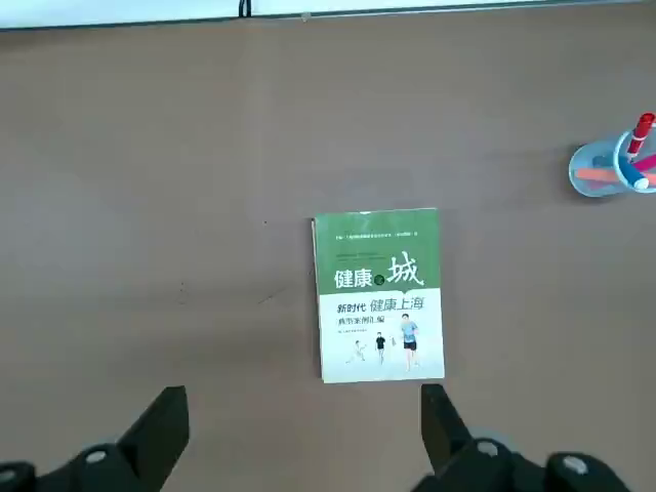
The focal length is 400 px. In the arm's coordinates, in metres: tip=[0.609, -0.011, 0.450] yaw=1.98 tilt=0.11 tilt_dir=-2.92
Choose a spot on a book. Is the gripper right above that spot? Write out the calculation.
Book: at (376, 258)
Where the gripper would land: (318, 284)
Offset right in the picture ≈ 0.082 m
Offset up in the picture ≈ 0.035 m
Picture right, in the arm's axes = (cos(yaw), sin(yaw)) = (cos(1.98), sin(1.98)) = (-0.398, 0.917)
Picture up, in the arm's axes = (-sin(yaw), cos(yaw)) = (-0.917, -0.398)
Move = offset right × picture right + offset up × picture up = 0.082 × (-0.398, 0.917) + 0.035 × (-0.917, -0.398) = (-0.065, 0.061) m
New position = tip + move = (0.609, -0.011) + (-0.065, 0.061) = (0.544, 0.050) m
Length of the move = √((-0.065)² + 0.061²) = 0.089 m
Lined up (within 0.02 m)? 0.089 ≥ 0.02, so no
